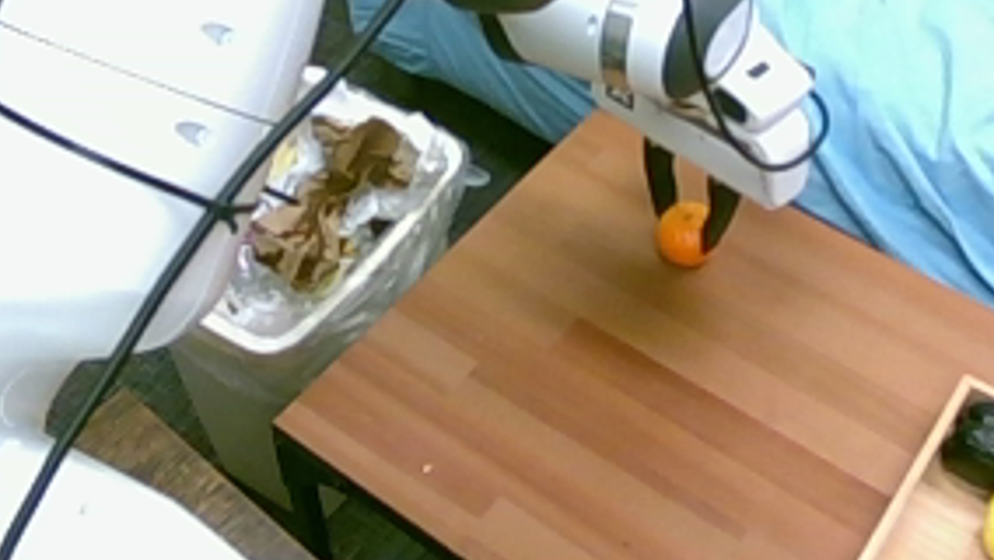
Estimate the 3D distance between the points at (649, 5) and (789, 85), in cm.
16.5
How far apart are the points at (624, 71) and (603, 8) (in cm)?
4.5
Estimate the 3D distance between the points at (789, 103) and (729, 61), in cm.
9.1
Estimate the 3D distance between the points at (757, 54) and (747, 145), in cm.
6.9
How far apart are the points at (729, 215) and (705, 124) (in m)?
0.101
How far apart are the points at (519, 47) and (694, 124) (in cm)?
19.0
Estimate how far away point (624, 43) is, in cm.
91.9
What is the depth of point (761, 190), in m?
1.058
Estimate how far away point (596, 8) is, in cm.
92.4
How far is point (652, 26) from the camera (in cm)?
90.8
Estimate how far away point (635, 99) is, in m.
1.130
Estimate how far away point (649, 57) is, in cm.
91.6
